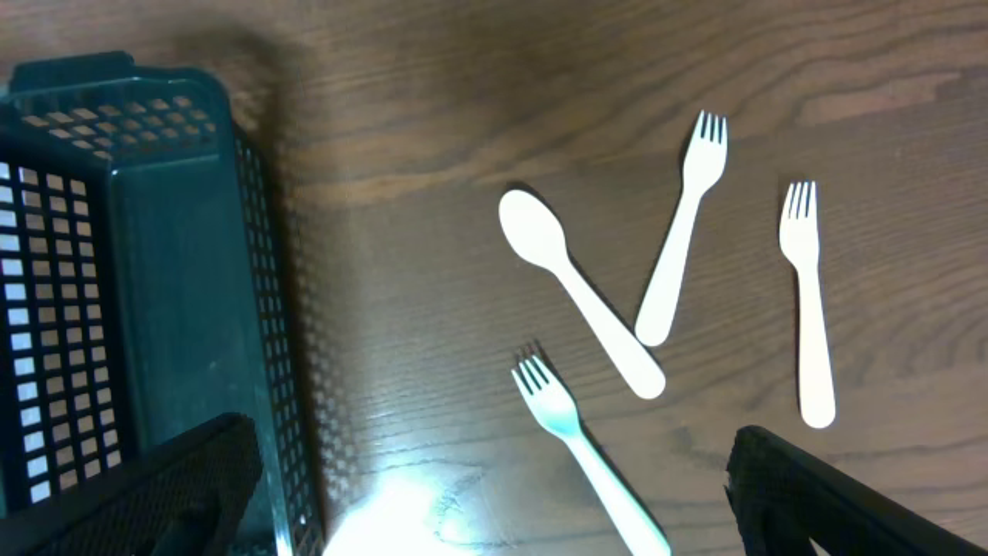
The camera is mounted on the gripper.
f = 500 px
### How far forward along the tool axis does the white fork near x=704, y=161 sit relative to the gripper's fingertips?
Approx. 25.5 centimetres.

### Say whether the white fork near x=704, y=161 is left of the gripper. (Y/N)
N

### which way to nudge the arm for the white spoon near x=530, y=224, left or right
Going by the photo, right.

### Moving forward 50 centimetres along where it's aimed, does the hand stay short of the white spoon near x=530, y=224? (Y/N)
N

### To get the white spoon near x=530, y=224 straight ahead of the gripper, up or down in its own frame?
Go down.

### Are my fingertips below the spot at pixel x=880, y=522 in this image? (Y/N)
N.

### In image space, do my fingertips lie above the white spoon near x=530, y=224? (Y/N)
N.

